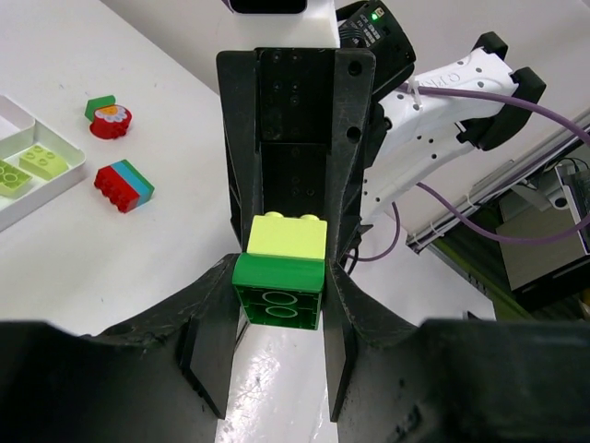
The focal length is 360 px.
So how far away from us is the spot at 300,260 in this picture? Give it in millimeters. 133 mm.
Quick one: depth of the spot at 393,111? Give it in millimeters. 347 mm.
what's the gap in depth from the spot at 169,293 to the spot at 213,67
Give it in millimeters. 359 mm.
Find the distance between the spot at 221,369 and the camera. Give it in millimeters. 111 mm.
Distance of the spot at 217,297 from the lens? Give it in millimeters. 103 mm.
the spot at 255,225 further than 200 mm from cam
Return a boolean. False
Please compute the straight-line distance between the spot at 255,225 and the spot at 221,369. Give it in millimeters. 55 mm.
